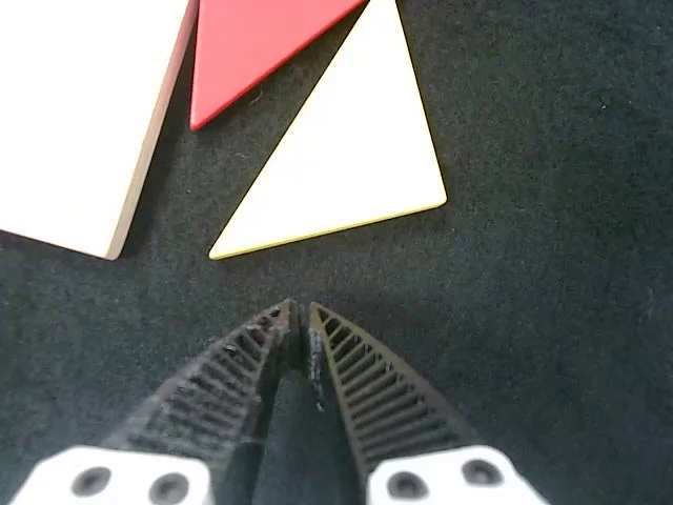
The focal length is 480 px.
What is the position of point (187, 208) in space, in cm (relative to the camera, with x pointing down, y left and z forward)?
(-1.1, 4.2, 14.0)

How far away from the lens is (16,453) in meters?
0.130

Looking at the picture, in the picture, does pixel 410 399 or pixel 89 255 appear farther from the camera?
pixel 89 255

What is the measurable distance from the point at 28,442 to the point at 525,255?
0.152 meters

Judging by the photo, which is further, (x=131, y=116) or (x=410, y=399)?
(x=131, y=116)

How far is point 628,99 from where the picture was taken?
15.3 cm

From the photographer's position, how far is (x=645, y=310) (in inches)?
5.83

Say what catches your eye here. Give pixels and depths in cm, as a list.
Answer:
- wooden tray [74, 105]: 13.6 cm

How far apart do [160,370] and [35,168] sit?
66mm

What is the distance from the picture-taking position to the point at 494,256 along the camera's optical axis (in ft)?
0.480

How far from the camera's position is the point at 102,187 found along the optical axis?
0.134 meters

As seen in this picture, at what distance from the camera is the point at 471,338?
0.471 feet

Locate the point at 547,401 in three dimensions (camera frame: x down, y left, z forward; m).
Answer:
(0.047, -0.065, 0.144)

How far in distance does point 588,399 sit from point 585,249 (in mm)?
45

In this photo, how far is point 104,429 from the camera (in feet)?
0.435

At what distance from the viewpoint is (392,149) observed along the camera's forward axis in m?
0.145

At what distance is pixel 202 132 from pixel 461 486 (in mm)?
114
